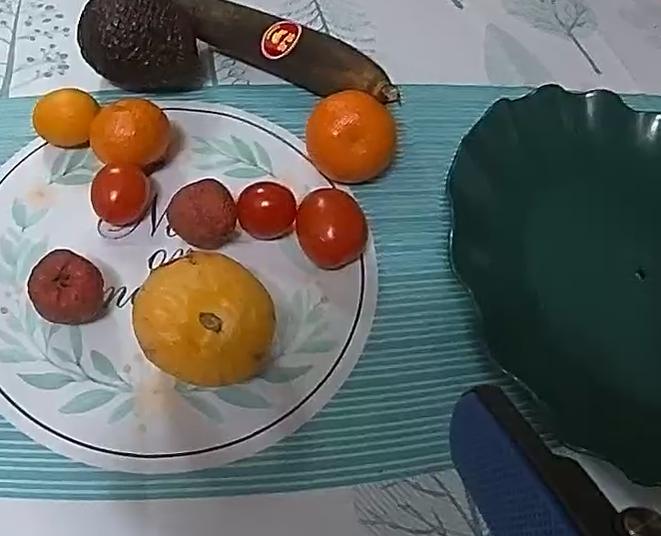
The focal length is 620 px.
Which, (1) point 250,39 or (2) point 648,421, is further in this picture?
(1) point 250,39

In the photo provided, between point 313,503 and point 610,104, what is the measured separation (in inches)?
11.62

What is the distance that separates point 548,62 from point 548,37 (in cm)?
3.5

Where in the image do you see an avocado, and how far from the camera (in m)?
(138, 37), 0.293 m

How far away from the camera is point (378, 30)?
39.7 cm

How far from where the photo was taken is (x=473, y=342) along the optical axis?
0.282 metres

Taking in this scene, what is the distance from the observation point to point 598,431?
246mm

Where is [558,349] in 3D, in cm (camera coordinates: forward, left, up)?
(27.9, -11.1, -4.0)

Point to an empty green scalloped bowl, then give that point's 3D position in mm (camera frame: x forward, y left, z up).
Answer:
(570, 240), at (317, -132, 13)

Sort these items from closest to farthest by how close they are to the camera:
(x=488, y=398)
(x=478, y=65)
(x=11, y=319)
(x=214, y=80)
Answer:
1. (x=488, y=398)
2. (x=11, y=319)
3. (x=214, y=80)
4. (x=478, y=65)

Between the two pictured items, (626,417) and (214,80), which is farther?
(214,80)

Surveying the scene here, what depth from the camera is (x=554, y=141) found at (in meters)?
0.345

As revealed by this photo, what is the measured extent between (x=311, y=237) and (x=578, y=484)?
199 millimetres

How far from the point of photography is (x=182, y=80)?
0.324m

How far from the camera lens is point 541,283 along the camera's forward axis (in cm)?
29.9

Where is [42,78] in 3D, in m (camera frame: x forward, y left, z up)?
(0.326, 0.170, 0.114)

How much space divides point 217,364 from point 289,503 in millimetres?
64

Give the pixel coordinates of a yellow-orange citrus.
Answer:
(206, 319)

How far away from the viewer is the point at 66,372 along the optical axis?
23.8 centimetres

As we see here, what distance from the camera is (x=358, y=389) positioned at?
0.260 metres

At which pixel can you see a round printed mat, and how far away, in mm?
(31, 399), 228 mm

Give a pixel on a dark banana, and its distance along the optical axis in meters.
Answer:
(291, 40), 0.327 meters
